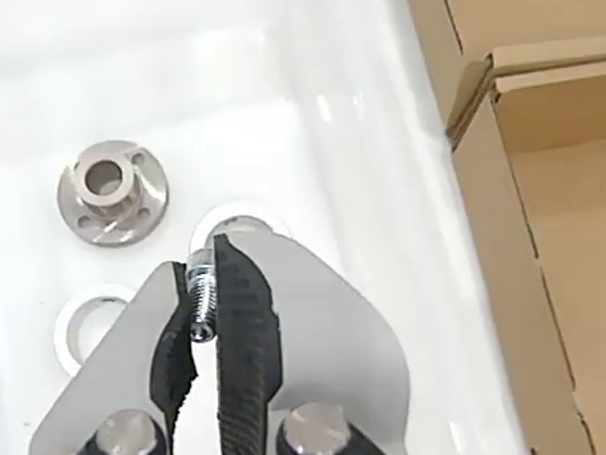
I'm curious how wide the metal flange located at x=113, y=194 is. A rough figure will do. The metal flange located at x=113, y=194 is roughly 5 cm across.
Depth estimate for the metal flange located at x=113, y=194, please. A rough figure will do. Looking through the camera, the metal flange located at x=113, y=194 is about 31 cm away.
